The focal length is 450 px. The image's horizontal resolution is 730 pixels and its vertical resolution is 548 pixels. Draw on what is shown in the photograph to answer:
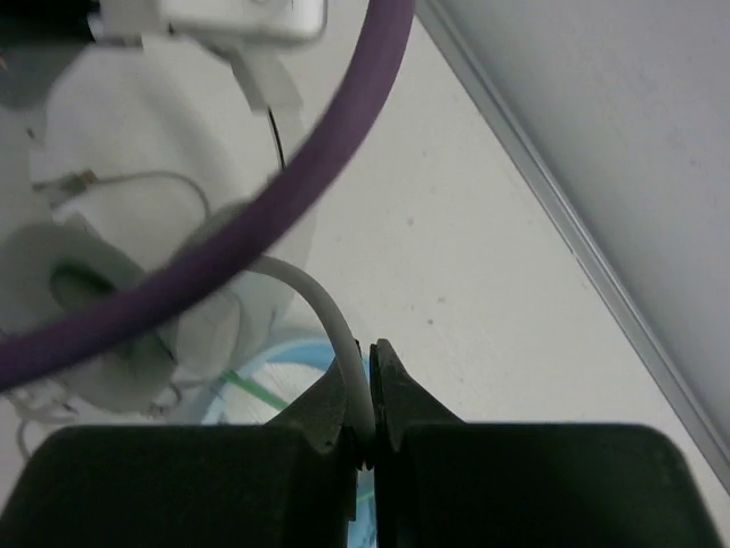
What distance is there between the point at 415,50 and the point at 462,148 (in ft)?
0.407

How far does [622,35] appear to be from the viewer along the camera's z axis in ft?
1.430

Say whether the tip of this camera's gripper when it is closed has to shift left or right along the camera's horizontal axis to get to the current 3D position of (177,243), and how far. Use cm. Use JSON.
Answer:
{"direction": "left", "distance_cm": 17.0}

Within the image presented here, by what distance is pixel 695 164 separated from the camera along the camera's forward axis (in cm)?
45.0

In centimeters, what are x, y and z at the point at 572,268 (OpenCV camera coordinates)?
(24.4, -1.0, 54.1)

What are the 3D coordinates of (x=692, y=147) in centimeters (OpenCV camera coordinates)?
(32.2, -12.9, 44.4)

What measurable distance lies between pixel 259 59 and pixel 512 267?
0.386 m

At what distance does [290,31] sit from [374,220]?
34.5cm

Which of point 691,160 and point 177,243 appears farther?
point 691,160

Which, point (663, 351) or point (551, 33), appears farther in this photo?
point (663, 351)

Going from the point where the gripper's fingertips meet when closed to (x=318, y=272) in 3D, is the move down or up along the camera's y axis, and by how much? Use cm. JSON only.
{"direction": "up", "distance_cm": 2.8}

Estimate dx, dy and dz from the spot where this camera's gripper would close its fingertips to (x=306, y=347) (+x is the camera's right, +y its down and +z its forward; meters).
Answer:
(-0.050, 0.034, 0.217)

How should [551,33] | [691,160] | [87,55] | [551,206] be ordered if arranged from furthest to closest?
[551,206] > [551,33] > [691,160] > [87,55]

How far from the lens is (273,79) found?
20.4 centimetres

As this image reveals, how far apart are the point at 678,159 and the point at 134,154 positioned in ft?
1.751

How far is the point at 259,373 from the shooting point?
401 millimetres

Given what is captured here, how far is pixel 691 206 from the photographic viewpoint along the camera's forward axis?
1.557 feet

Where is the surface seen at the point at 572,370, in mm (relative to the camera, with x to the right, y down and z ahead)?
(235, 109, 520)

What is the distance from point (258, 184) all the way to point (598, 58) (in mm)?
375

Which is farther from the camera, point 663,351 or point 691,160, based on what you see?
point 663,351

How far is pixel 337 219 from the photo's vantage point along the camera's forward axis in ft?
1.477

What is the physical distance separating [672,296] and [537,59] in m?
0.333

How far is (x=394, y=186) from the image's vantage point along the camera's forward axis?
0.476 m

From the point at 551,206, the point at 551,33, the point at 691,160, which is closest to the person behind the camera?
the point at 691,160

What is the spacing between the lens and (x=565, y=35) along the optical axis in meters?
0.478

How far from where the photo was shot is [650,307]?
23.14 inches

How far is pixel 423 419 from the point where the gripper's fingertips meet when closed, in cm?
6.9
